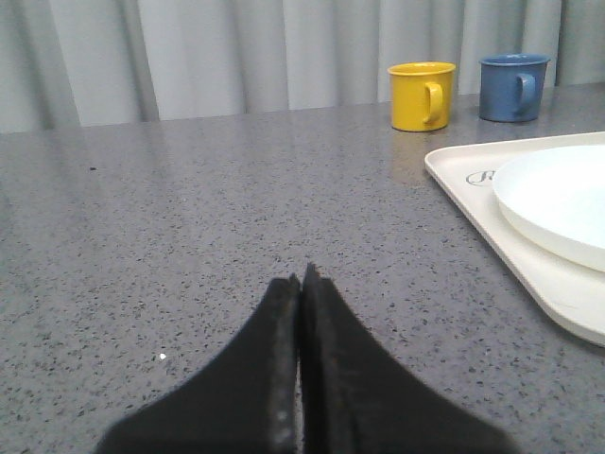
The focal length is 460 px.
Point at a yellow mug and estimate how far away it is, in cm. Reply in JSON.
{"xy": [421, 84], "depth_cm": 52.4}
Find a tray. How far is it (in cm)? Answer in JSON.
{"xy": [568, 288], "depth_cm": 24.9}
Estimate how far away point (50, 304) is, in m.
0.28
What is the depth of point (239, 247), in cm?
32.5
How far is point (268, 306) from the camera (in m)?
0.10
